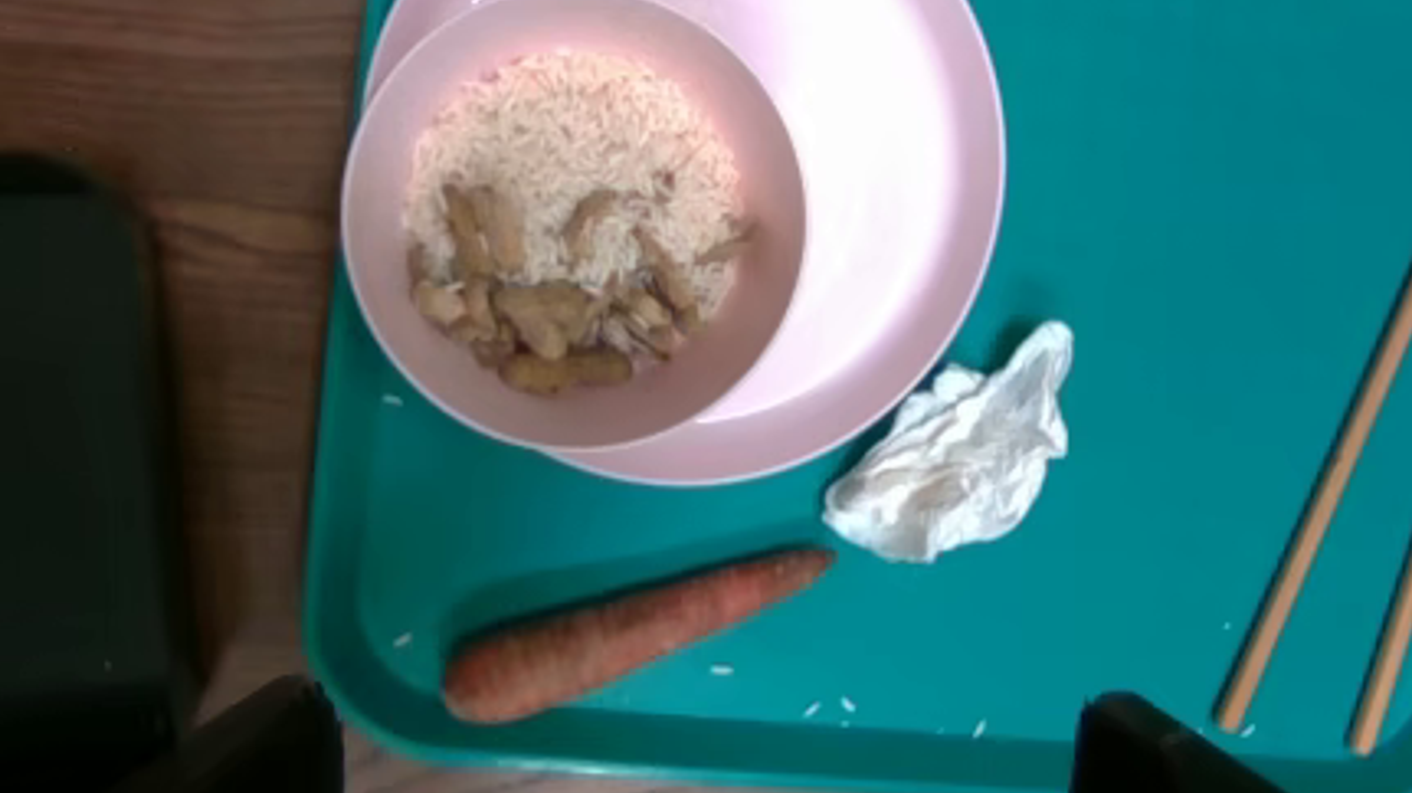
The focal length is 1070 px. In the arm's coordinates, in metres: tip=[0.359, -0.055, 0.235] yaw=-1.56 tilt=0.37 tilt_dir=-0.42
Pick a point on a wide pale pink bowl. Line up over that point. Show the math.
Wide pale pink bowl: at (594, 21)
Going straight down, the gripper lands at: (588, 382)
Gap right in the picture ≈ 0.001 m
Gap up in the picture ≈ 0.098 m
Picture right, in the arm's axes = (cos(yaw), sin(yaw)) = (cos(-1.56), sin(-1.56)) = (0.011, -1.000)
Picture up, in the arm's axes = (-sin(yaw), cos(yaw)) = (1.000, 0.011)
Move = gap right × picture right + gap up × picture up = 0.001 × (0.011, -1.000) + 0.098 × (1.000, 0.011) = (0.098, 0.000) m
Target = tip + move = (0.359, -0.055) + (0.098, 0.000) = (0.457, -0.055) m
Length of the move = √(0.098² + 0.000²) = 0.098 m
Already lined up (within 0.02 m)? 0.098 ≥ 0.02, so no
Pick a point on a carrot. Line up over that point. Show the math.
Carrot: at (535, 663)
Going straight down, the gripper lands at: (588, 382)
Gap right in the picture ≈ -0.015 m
Gap up in the picture ≈ -0.087 m
Picture right, in the arm's axes = (cos(yaw), sin(yaw)) = (cos(-1.56), sin(-1.56)) = (0.011, -1.000)
Picture up, in the arm's axes = (-sin(yaw), cos(yaw)) = (1.000, 0.011)
Move = gap right × picture right + gap up × picture up = -0.015 × (0.011, -1.000) + (-0.087) × (1.000, 0.011) = (-0.087, 0.014) m
Target = tip + move = (0.359, -0.055) + (-0.087, 0.014) = (0.272, -0.041) m
Length of the move = √((-0.087)² + 0.014²) = 0.088 m
Already lined up (within 0.02 m)? 0.088 ≥ 0.02, so no
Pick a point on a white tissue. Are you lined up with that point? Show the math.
White tissue: at (945, 483)
Going straight down, the gripper lands at: (588, 382)
Gap right in the picture ≈ 0.111 m
Gap up in the picture ≈ -0.033 m
Picture right, in the arm's axes = (cos(yaw), sin(yaw)) = (cos(-1.56), sin(-1.56)) = (0.011, -1.000)
Picture up, in the arm's axes = (-sin(yaw), cos(yaw)) = (1.000, 0.011)
Move = gap right × picture right + gap up × picture up = 0.111 × (0.011, -1.000) + (-0.033) × (1.000, 0.011) = (-0.032, -0.111) m
Target = tip + move = (0.359, -0.055) + (-0.032, -0.111) = (0.327, -0.166) m
Length of the move = √((-0.032)² + (-0.111)²) = 0.116 m
Lined up (within 0.02 m)? 0.116 ≥ 0.02, so no
